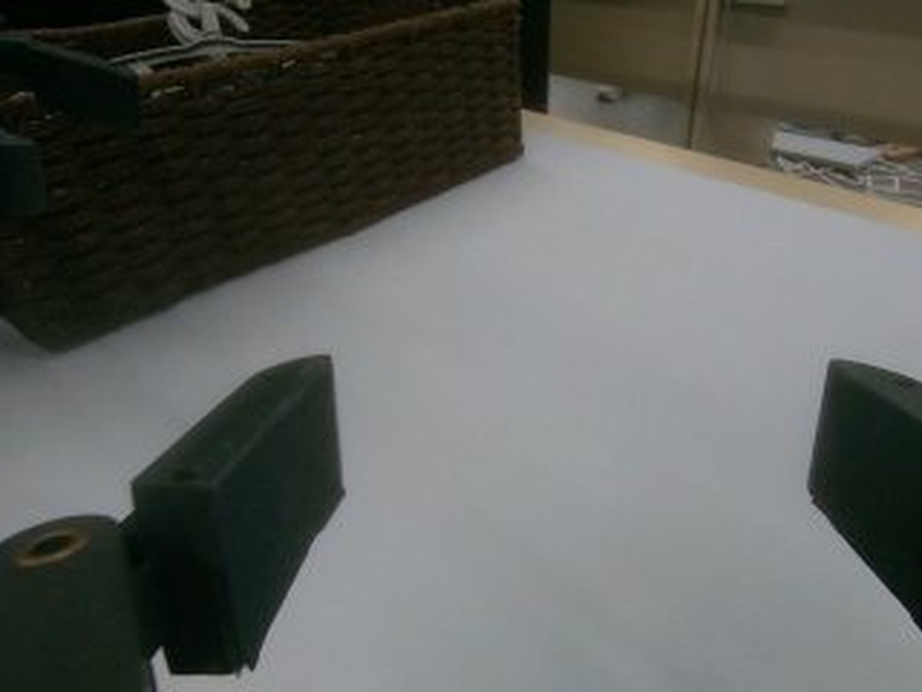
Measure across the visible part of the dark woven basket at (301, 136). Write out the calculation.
Real span: about 11.6 cm
Opposite edges: (196, 64), (269, 261)
Span in the image = sqrt((269 - 196)^2 + (261 - 64)^2) = 210 px
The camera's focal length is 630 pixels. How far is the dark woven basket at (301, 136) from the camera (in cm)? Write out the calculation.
Distance = focal length * real span / span in the image = 630 * 11.6 / 210 = 34.8 cm
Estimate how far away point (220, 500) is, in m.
0.07
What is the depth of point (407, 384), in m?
0.30
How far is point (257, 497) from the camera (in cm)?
7.2
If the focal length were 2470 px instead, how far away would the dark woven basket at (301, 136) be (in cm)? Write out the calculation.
Distance = focal length * real span / span in the image = 2470 * 11.6 / 210 = 136.4 cm
